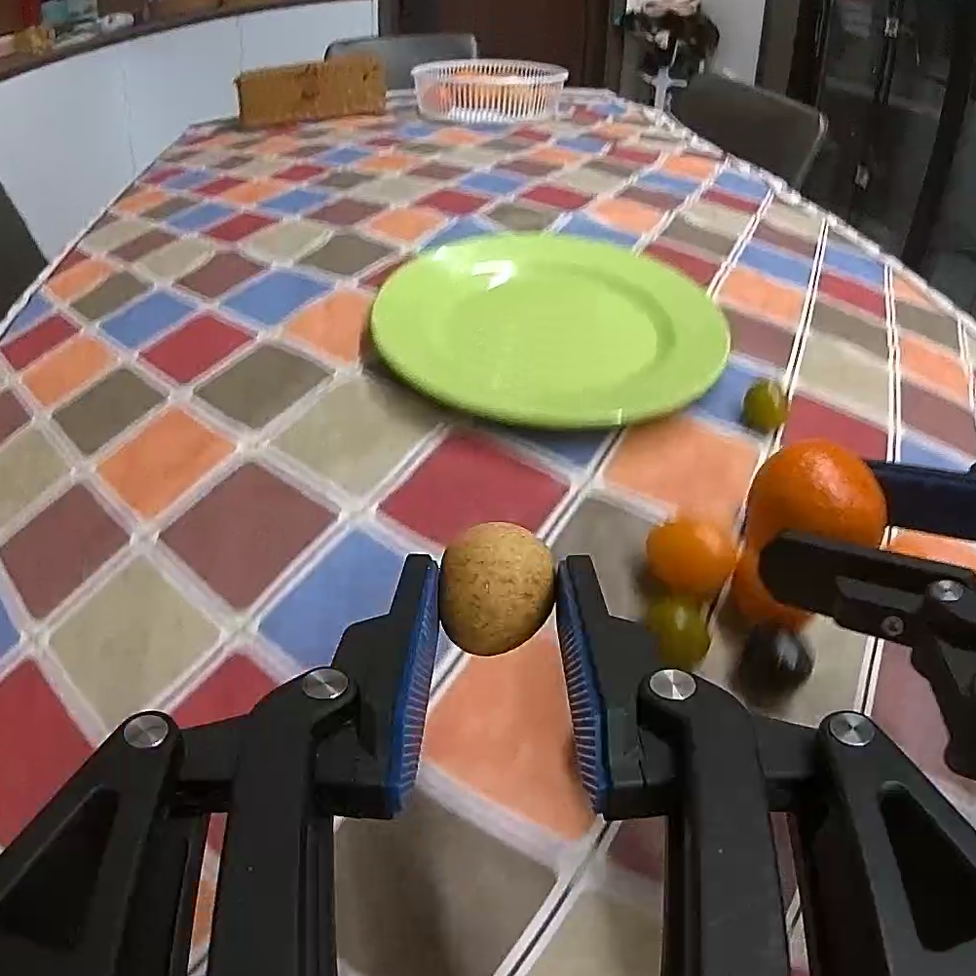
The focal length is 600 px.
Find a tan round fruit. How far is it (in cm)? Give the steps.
Location: (495, 574)
Edge pixels: (496, 523), (496, 654)
Size in the image = 654 - 523 = 131 px
Real size ~ 2.7 cm
Distance = focal length * real size / size in the image = 600 * 2.7 / 131 = 12.4 cm
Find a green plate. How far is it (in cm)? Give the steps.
Location: (511, 327)
Edge pixels: (371, 316), (728, 345)
Size in the image = sqrt((728 - 371)**2 + (345 - 316)**2) = 358 px
Real size ~ 21.4 cm
Distance = focal length * real size / size in the image = 600 * 21.4 / 358 = 35.9 cm
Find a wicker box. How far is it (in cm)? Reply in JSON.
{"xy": [338, 86], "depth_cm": 86.0}
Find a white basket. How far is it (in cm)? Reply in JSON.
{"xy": [484, 90], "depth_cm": 83.8}
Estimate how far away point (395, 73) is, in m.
1.152
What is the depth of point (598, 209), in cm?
55.5
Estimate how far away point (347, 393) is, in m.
0.325
